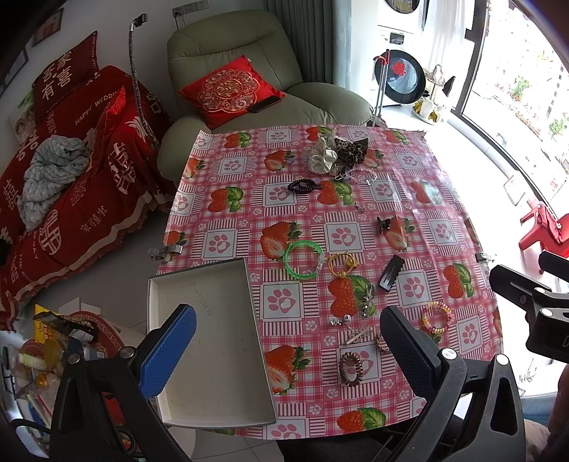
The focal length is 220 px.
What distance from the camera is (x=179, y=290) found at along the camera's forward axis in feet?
1.291

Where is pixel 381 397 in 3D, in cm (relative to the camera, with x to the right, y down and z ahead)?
(16.2, 26.3, 28.1)

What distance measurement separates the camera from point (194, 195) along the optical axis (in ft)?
1.721

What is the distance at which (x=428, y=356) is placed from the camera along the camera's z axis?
64mm

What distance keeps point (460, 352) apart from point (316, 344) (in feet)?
0.989

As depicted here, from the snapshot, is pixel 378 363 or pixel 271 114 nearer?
pixel 378 363

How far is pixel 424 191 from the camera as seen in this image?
487 millimetres

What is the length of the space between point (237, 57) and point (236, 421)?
1528 millimetres

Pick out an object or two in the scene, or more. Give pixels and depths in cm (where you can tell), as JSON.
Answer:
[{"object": "beaded bracelet", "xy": [436, 317]}, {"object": "black hair clip", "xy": [390, 273], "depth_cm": 38.6}, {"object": "black coil tie", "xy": [302, 186]}, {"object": "brown coil tie", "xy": [350, 368]}, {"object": "green bangle", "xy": [303, 260]}, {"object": "strawberry-print tablecloth", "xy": [341, 235], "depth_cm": 43.8}]

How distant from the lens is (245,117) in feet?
2.882

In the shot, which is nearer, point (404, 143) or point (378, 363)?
point (378, 363)

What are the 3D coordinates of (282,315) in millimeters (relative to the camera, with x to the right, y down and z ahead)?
(-7, 127, 368)

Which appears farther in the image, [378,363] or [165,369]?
[378,363]

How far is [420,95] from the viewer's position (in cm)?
119.3

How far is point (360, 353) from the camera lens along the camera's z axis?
32.5cm

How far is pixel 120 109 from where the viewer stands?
736 millimetres

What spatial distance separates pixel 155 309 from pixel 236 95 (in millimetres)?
1000

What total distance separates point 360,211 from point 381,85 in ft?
3.952
